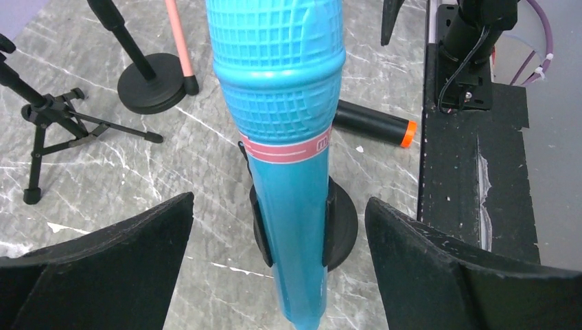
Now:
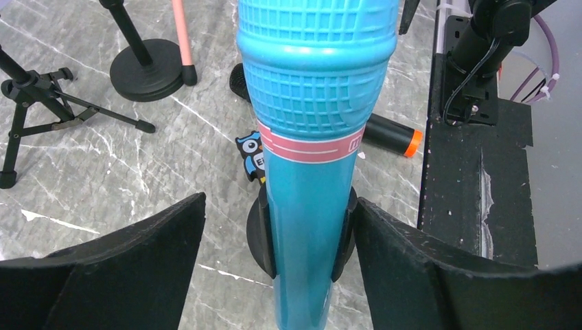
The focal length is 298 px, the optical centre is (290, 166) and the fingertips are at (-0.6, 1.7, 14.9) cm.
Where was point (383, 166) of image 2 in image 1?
[381, 158]
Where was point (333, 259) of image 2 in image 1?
[321, 246]
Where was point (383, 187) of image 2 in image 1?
[382, 178]
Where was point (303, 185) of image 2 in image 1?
[283, 182]
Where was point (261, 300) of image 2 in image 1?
[272, 292]
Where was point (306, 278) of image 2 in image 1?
[301, 266]
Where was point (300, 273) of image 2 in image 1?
[295, 261]
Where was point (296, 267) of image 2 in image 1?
[290, 256]
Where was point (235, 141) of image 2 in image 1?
[238, 144]
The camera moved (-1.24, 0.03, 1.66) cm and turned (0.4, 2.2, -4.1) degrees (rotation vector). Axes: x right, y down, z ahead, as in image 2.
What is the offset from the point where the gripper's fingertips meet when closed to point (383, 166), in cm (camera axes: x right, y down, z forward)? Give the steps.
Match in image 1: (381, 158)
Lens distortion: small
Without the rotation = (381, 158) rotated by (-0.4, -2.2, 4.1) degrees = (369, 166)
Parallax in x = 369 - 383 = -14 px
Pixels from centre = 369 - 290 = 79 px
Depth = (focal length * move right - pixels from centre * move ahead) / parallax = (298 * (-1.24) - 79 * 1.66) / (-14) = (-369.52 - 131.14) / (-14) = -500.66 / (-14) = 35.8 cm
Right of the camera = (x - centre x) * depth / focal length = (383 - 290) * 35.8 / 298 = 11.2 cm
Down from the camera = (y - centre y) * depth / focal length = (166 - 166) * 35.8 / 298 = 0.0 cm
Offset = (right, down, depth) - fingertips = (11.2, 0.0, 35.8) - (-0.6, 1.7, 14.9) = (11.8, -1.7, 20.9) cm
Between the fingers? no
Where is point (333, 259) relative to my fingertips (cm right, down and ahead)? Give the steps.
Match in image 1: (321, 246)
Lens distortion: small
Without the rotation = (321, 246) rotated by (-0.4, -2.2, 4.1) degrees = (304, 250)
Parallax in x = 304 - 333 = -29 px
Pixels from centre = 304 - 290 = 14 px
Depth = (focal length * move right - pixels from centre * move ahead) / parallax = (298 * (-1.24) - 14 * 1.66) / (-29) = (-369.52 - 23.24) / (-29) = -392.76 / (-29) = 13.5 cm
Right of the camera = (x - centre x) * depth / focal length = (333 - 290) * 13.5 / 298 = 1.9 cm
Down from the camera = (y - centre y) * depth / focal length = (259 - 166) * 13.5 / 298 = 4.2 cm
Offset = (right, down, depth) - fingertips = (1.9, 4.2, 13.5) - (-0.6, 1.7, 14.9) = (2.5, 2.5, -1.4) cm
Between the fingers? maybe
